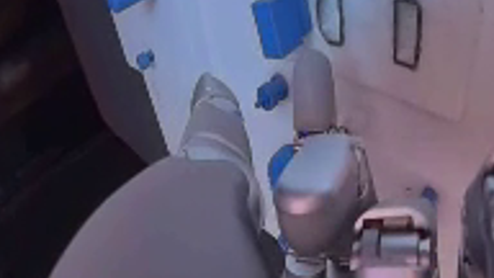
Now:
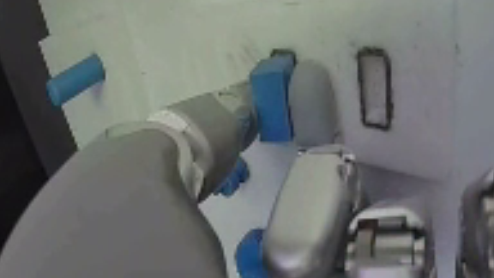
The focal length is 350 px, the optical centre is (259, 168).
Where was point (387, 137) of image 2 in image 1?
[413, 76]
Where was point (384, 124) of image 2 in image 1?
[412, 64]
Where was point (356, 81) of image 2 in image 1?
[391, 22]
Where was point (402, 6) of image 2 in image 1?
out of view
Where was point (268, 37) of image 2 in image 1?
out of view
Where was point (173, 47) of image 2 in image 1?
out of view
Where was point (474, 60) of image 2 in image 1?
out of view
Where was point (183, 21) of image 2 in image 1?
out of view
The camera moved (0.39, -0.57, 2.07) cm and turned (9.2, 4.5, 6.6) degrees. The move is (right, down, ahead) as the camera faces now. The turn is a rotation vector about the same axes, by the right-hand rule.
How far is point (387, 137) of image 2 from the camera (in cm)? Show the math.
In image 1: (413, 76)
Lens distortion: too large to triangulate
Depth ≈ 11.9 cm
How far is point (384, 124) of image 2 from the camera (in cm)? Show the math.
In image 1: (412, 64)
Lens distortion: too large to triangulate
Depth ≈ 11.7 cm
